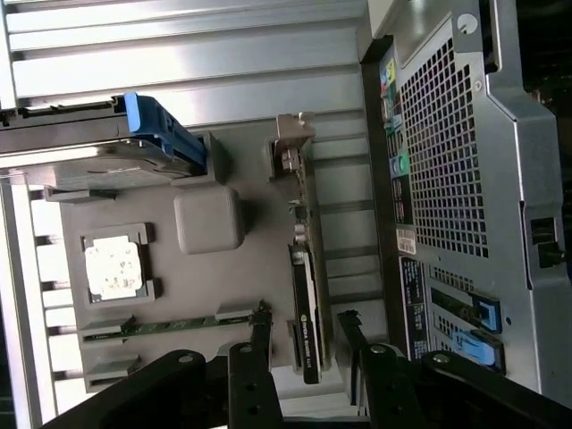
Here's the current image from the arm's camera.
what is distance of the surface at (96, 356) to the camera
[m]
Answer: 0.297 meters.
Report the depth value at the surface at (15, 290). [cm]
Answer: 30.4 centimeters.
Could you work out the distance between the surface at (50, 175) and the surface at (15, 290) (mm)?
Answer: 185 millimeters.
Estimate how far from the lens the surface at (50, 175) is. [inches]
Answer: 7.2 inches.
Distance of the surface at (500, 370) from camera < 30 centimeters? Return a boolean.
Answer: True
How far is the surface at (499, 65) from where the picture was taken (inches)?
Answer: 5.9 inches.
